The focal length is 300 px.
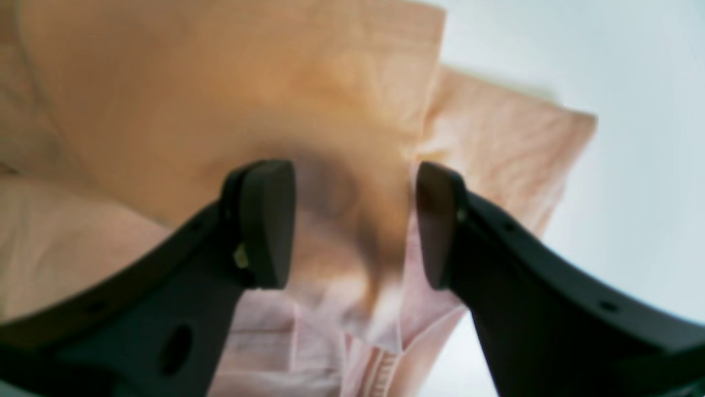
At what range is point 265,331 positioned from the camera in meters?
0.15

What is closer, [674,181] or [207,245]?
[207,245]

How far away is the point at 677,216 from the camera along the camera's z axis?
0.17m

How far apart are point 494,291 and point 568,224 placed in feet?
0.40

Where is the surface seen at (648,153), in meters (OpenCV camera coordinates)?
(0.156, -0.024, 0.158)

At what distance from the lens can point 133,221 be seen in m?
0.14

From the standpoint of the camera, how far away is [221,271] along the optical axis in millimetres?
81

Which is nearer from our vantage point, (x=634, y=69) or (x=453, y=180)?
(x=453, y=180)

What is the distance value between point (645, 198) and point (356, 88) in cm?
16.8

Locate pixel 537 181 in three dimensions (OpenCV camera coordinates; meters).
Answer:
(0.092, -0.009, 0.151)

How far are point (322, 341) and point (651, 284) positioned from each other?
7.51 inches

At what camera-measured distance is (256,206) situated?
0.262 feet

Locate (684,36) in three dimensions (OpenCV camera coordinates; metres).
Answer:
(0.167, -0.082, 0.148)

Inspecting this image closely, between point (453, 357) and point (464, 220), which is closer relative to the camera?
point (464, 220)

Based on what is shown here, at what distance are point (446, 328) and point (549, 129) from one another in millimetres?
115

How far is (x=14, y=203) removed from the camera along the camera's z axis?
0.15 m

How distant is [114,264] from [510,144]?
198 mm

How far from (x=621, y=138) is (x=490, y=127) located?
0.240ft

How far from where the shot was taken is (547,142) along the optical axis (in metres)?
0.15

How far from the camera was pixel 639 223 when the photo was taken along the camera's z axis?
0.17 meters

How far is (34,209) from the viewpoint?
0.477 ft
